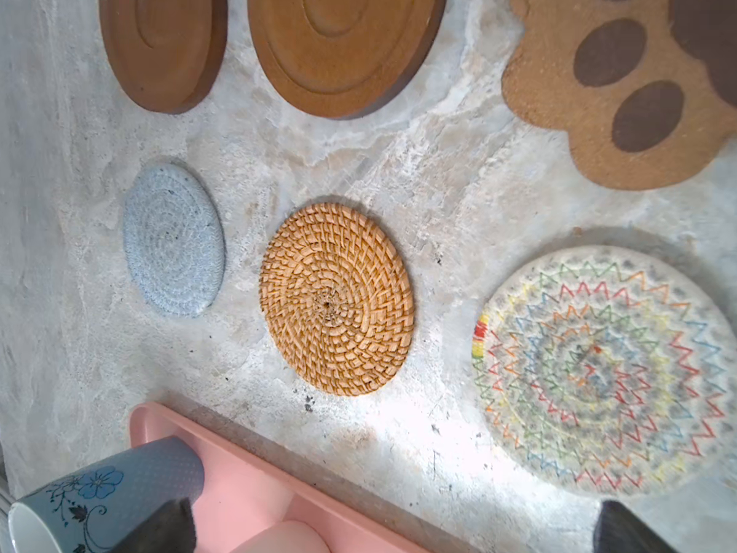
(1) What's the approach distance from the fingertips to the blue mug at column 70, row 520?
Solution: 111mm
(2) The blue mug at column 70, row 520 is on the left or the right of the end effector?
Solution: Left
(3) In which direction and by how much should the end effector translate sideways to align with the woven coaster at column 337, row 293?
Solution: 24mm left
(4) What is the projected distance from the fingertips to the woven coaster at column 337, row 293 along the approach direction?
Solution: 153mm
